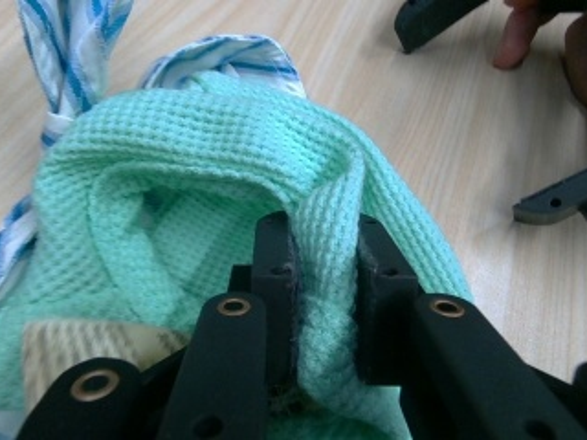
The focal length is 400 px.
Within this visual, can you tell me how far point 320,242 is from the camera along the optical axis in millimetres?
87

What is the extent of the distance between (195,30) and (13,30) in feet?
0.225

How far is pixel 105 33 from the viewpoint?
0.118m

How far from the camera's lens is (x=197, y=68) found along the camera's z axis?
0.114 m

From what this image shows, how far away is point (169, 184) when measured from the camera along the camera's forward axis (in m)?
0.094

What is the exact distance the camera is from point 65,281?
86mm

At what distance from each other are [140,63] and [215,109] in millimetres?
78

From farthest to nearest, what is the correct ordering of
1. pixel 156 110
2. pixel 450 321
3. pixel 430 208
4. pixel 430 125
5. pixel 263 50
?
pixel 430 125, pixel 430 208, pixel 263 50, pixel 156 110, pixel 450 321

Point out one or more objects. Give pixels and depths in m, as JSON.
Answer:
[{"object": "blue-and-white striped fabric", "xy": [70, 55], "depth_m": 0.114}]

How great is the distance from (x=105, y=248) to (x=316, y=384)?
5.5 centimetres

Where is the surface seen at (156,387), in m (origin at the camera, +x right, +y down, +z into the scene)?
(-0.022, 0.026, 0.062)

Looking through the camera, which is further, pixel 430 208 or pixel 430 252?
pixel 430 208

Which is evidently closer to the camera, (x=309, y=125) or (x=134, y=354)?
(x=134, y=354)

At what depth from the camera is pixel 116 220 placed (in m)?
0.091

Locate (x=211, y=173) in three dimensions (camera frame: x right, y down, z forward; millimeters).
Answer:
(-19, -11, 92)

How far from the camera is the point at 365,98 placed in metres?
0.169

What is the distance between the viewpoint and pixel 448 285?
96 mm
